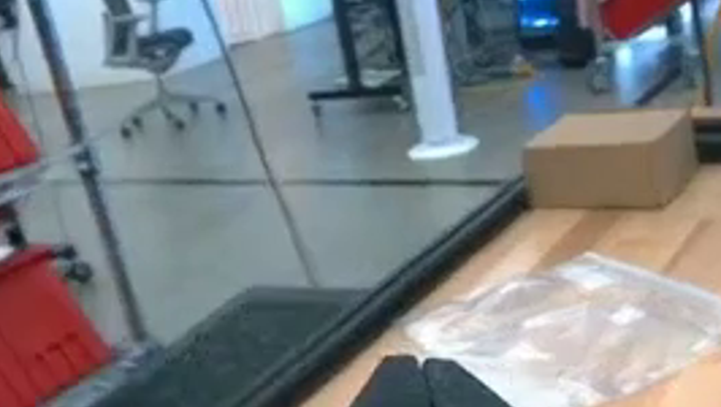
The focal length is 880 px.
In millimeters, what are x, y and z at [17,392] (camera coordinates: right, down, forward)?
(-503, 277, 1266)

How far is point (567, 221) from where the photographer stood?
0.676 metres

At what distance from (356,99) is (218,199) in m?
1.510

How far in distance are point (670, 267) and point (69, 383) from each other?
102.6cm

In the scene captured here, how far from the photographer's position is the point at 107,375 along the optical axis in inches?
53.77

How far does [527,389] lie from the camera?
45.3 cm

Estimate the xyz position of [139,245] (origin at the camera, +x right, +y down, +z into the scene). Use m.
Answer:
(-0.896, 0.173, 3.551)

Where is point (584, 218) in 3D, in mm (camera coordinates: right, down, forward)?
(169, 12, 669)

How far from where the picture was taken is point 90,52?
5.600 m

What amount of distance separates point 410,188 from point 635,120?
2.788 meters

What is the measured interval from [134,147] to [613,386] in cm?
488.7

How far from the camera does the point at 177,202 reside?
4.067 metres

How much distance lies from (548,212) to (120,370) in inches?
35.58

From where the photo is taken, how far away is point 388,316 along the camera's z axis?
1.854 ft

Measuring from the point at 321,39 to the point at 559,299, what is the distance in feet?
15.993

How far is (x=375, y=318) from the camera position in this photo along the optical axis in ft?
1.824

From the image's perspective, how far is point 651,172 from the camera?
25.95 inches

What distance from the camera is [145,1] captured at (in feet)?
17.479
